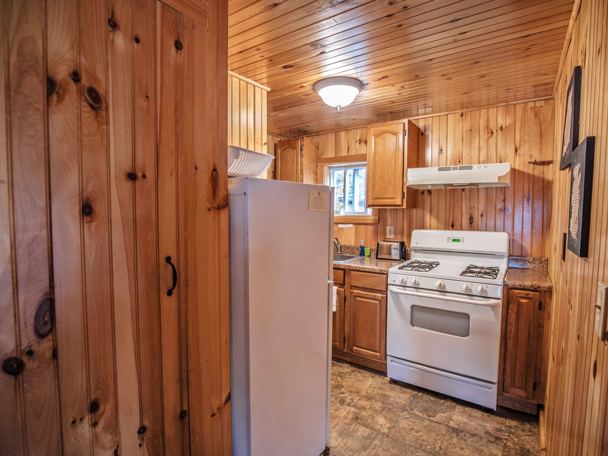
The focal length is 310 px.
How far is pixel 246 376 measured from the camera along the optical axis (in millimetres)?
1401

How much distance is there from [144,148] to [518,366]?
2.63 m

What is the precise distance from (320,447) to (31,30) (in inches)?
85.6

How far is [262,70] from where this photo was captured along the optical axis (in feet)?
7.04

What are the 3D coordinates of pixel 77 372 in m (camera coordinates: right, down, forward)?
(-0.56, 0.36, 0.78)

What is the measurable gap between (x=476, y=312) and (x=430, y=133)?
1.78m

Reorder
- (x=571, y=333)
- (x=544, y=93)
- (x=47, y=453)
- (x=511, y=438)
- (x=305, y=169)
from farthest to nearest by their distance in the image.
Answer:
(x=305, y=169), (x=544, y=93), (x=511, y=438), (x=571, y=333), (x=47, y=453)

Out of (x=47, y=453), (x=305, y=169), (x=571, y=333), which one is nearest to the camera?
(x=47, y=453)

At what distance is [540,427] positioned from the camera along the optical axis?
6.70 feet

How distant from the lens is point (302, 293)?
5.30 ft

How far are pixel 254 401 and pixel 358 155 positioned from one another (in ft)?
9.11

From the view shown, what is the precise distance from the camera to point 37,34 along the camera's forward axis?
2.31 ft

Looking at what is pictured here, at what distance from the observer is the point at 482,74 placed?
2111 mm

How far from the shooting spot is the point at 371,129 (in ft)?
10.0

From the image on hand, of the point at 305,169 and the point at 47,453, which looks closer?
the point at 47,453

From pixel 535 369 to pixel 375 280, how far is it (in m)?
1.25

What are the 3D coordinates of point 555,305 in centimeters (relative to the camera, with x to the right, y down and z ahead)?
(152, 47, 184)

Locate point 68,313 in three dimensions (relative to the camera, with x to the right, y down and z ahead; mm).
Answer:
(-571, 207, 764)

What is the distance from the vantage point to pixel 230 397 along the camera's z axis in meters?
1.38

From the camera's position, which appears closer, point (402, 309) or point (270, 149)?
point (402, 309)

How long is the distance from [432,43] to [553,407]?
2.04m

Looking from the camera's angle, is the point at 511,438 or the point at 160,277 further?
the point at 511,438

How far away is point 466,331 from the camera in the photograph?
89.6 inches
